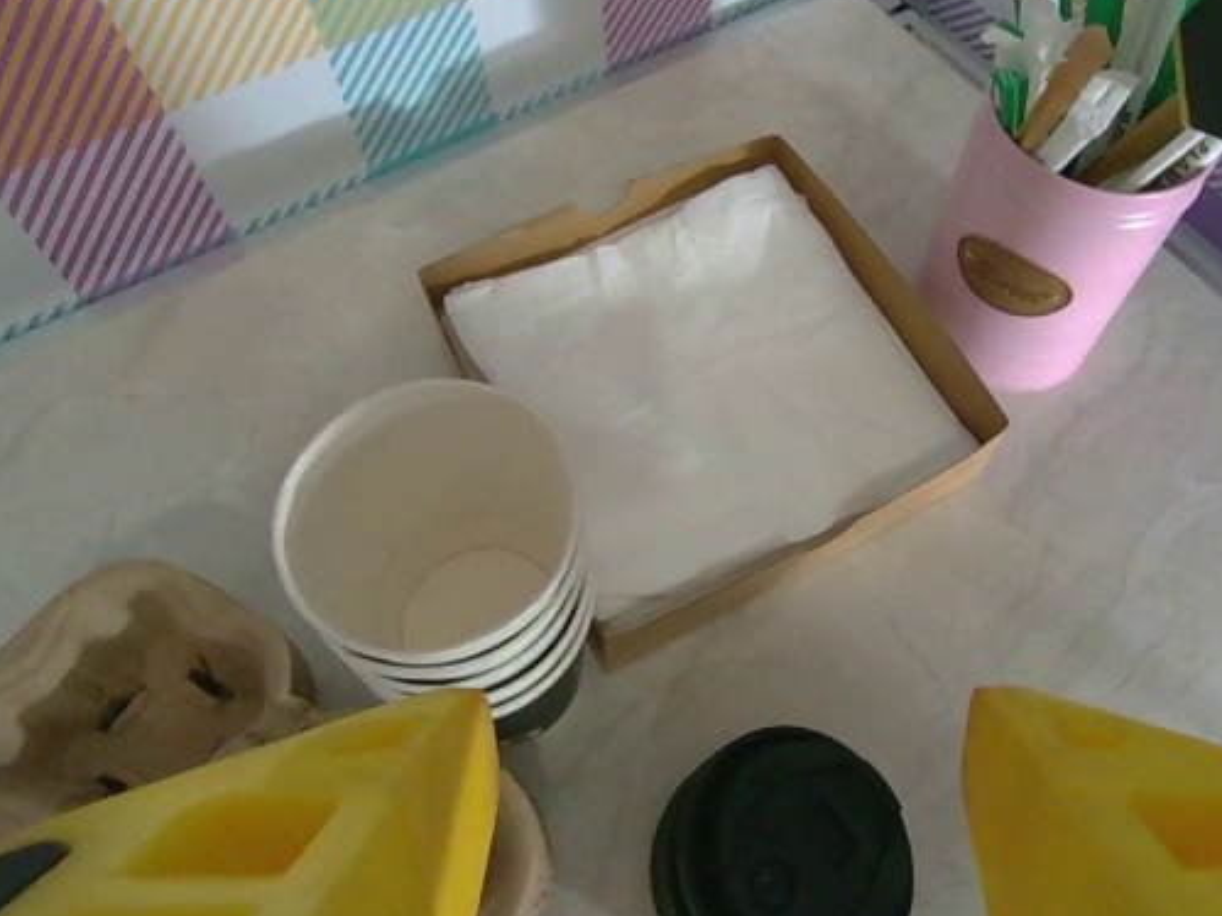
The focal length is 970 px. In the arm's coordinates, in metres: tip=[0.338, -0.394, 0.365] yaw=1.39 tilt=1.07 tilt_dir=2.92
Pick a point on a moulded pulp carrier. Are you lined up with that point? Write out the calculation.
Moulded pulp carrier: pixel (99, 682)
Where the gripper would land if lowered straight down: below the image
Offset right in the image ≈ -0.223 m
Offset up in the image ≈ 0.092 m
Image right, in the arm's axes = (cos(yaw), sin(yaw)) = (cos(1.39), sin(1.39)) = (0.180, 0.984)
Image up, in the arm's axes = (-sin(yaw), cos(yaw)) = (-0.984, 0.180)
Move = offset right · image right + offset up · image up = -0.223 · (0.180, 0.984) + 0.092 · (-0.984, 0.180) = (-0.131, -0.203) m
New position = tip + move = (0.338, -0.394) + (-0.131, -0.203) = (0.207, -0.597) m
Length of the move = √((-0.131)² + (-0.203)²) = 0.242 m
Lined up (within 0.02 m)? 0.242 ≥ 0.02, so no
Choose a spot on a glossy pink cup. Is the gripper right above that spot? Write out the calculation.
Glossy pink cup: pixel (1042, 277)
Where the gripper would land if lowered straight down: below the image
Offset right in the image ≈ 0.165 m
Offset up in the image ≈ 0.265 m
Image right, in the arm's axes = (cos(yaw), sin(yaw)) = (cos(1.39), sin(1.39)) = (0.180, 0.984)
Image up, in the arm's axes = (-sin(yaw), cos(yaw)) = (-0.984, 0.180)
Move = offset right · image right + offset up · image up = 0.165 · (0.180, 0.984) + 0.265 · (-0.984, 0.180) = (-0.231, 0.210) m
New position = tip + move = (0.338, -0.394) + (-0.231, 0.210) = (0.107, -0.184) m
Length of the move = √((-0.231)² + 0.210²) = 0.312 m
Lined up (within 0.02 m)? 0.312 ≥ 0.02, so no
